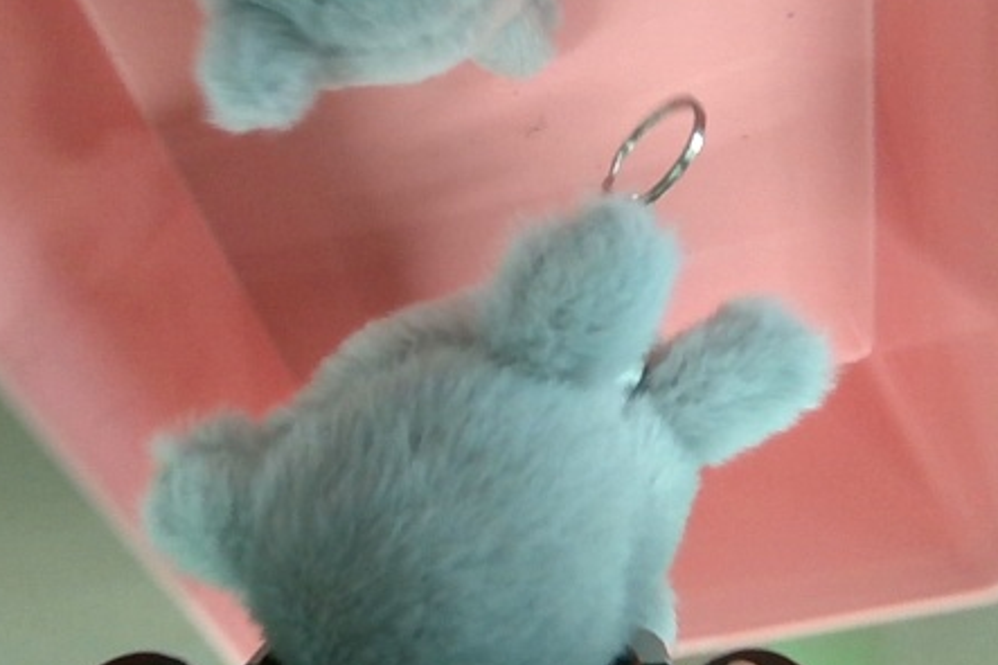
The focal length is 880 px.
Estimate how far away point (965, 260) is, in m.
0.24
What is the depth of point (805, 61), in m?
0.26
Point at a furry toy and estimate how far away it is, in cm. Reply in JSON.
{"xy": [447, 533], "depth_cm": 10.6}
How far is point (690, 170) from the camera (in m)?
0.28
